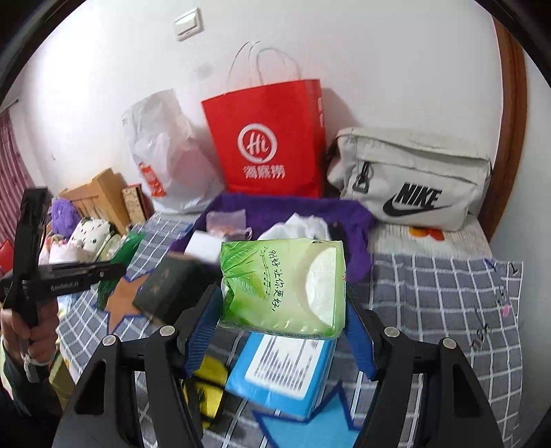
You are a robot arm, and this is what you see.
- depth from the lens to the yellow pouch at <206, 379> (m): 0.208
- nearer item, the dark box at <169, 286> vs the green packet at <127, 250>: green packet
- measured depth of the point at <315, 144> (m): 0.379
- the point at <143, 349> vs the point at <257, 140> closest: point at <143, 349>
